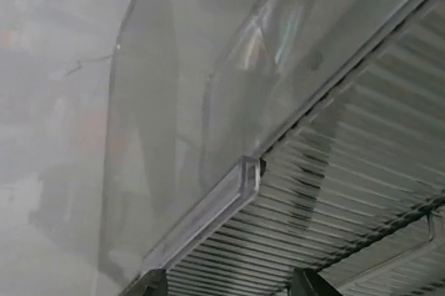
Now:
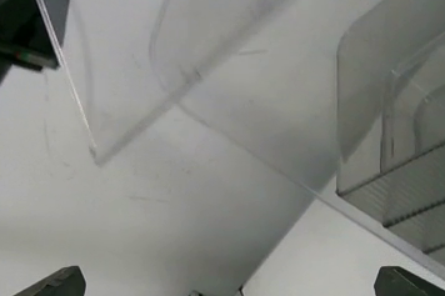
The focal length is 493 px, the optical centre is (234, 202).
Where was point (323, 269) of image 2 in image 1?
out of view
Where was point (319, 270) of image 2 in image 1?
out of view
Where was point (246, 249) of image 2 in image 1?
hidden
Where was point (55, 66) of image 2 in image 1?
moved
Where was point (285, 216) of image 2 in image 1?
hidden
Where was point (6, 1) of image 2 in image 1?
moved
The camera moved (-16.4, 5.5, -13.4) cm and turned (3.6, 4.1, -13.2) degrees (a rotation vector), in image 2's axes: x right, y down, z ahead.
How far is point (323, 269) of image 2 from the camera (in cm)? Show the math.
Match in image 1: out of view, so can't triangulate
Depth by eye ≈ 57.8 cm
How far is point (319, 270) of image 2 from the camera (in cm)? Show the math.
Match in image 1: out of view, so can't triangulate
Depth by eye ≈ 58.3 cm
